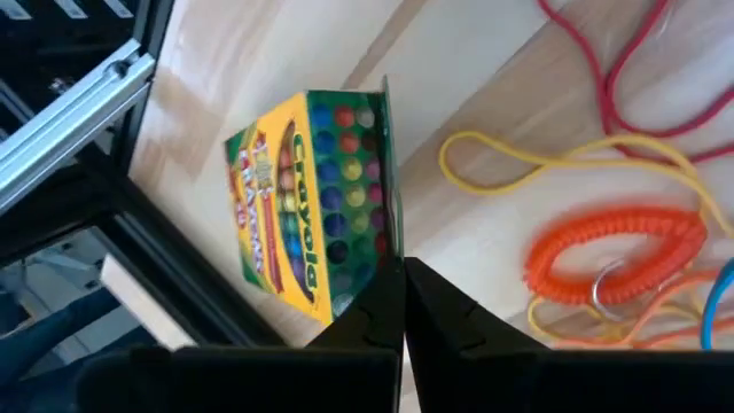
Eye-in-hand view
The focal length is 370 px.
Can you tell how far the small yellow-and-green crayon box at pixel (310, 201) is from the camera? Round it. Around 11 centimeters.
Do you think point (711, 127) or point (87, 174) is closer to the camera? Point (711, 127) is in front.
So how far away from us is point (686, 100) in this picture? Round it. About 11 centimeters from the camera.
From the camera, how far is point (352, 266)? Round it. 11 centimeters from the camera.
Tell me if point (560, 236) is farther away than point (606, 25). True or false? true
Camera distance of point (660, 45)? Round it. Approximately 11 centimeters.
